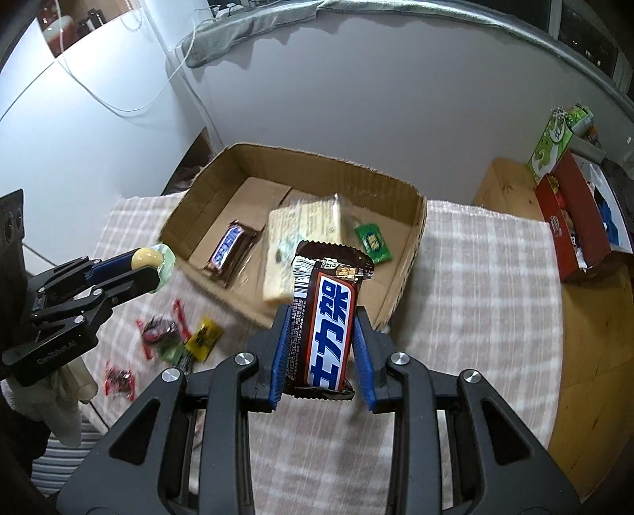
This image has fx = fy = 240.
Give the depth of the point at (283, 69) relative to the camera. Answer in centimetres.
49.5 cm.
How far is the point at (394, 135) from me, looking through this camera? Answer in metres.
0.628 m.
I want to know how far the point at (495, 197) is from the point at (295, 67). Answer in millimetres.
673 mm.
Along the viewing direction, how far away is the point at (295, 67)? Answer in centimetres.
48.9 cm.
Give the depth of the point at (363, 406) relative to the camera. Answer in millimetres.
188 mm.
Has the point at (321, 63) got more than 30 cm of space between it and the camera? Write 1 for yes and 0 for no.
1
